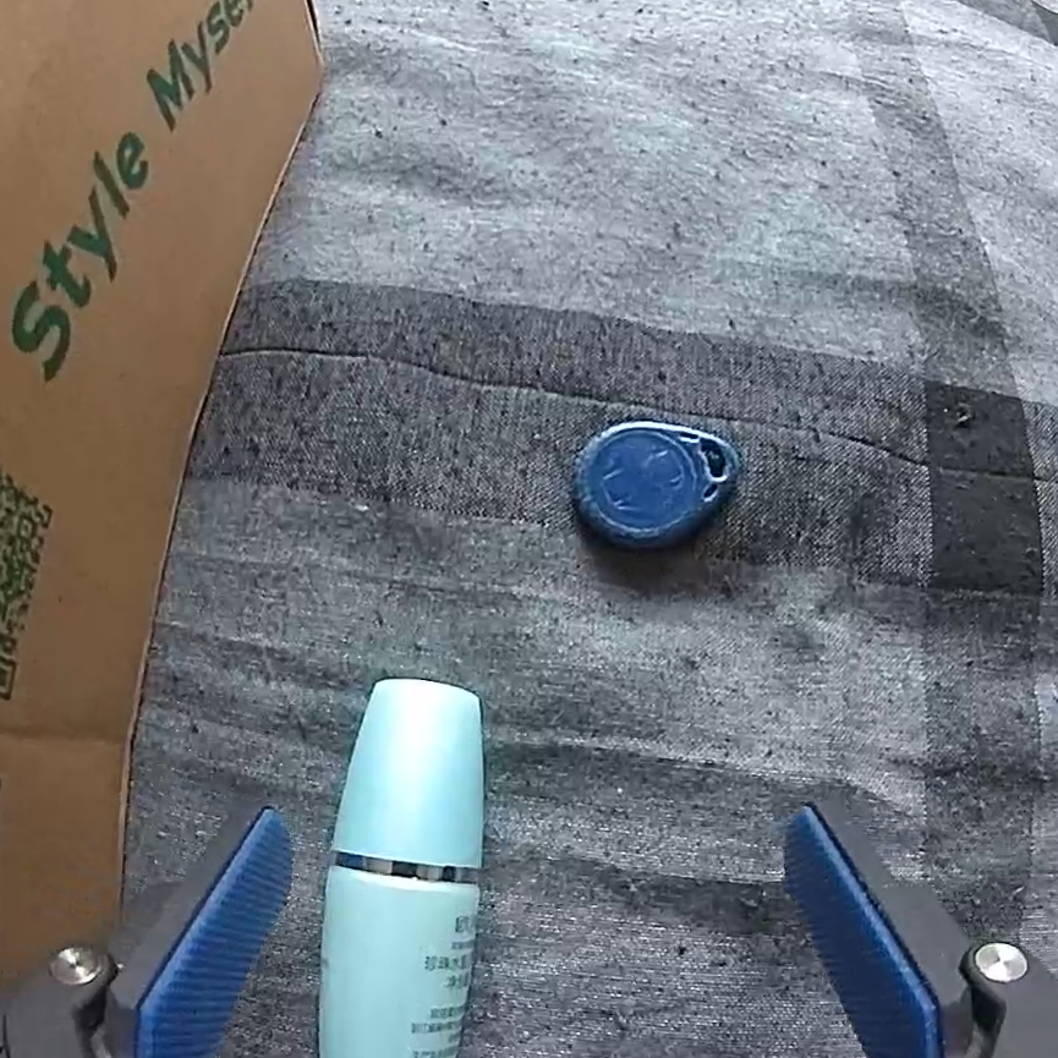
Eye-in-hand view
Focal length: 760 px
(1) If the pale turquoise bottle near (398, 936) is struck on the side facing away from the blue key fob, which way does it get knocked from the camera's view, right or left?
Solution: right
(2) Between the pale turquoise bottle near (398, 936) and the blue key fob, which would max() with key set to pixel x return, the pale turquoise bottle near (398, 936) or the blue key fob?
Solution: the blue key fob
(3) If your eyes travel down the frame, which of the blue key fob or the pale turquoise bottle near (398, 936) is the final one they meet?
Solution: the pale turquoise bottle
